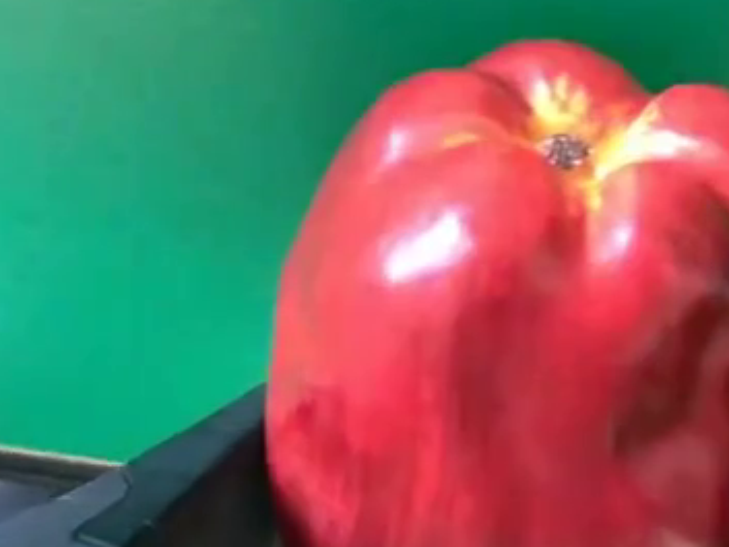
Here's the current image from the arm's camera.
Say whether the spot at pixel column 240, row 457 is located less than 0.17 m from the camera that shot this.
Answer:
yes
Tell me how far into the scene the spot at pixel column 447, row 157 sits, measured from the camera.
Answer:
The depth is 0.068 m.
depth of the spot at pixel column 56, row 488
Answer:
I'd say 0.236 m.
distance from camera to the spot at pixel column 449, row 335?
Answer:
It's 0.063 m away.
